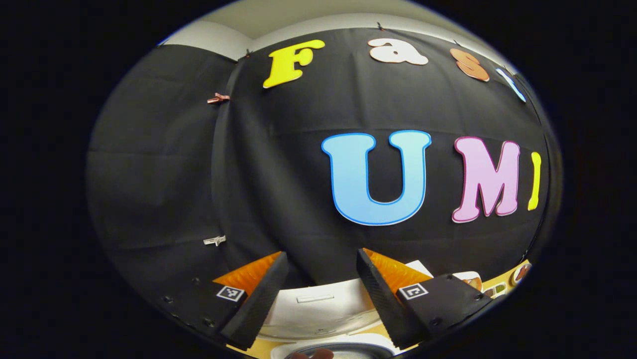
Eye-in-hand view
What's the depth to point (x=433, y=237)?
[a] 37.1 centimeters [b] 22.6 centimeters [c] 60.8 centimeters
[a] 37.1 centimeters
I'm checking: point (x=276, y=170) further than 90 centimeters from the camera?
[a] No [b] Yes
[a] No
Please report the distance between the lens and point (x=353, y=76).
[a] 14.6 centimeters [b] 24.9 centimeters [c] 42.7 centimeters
[c] 42.7 centimeters
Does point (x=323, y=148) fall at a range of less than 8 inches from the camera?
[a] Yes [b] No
[b] No
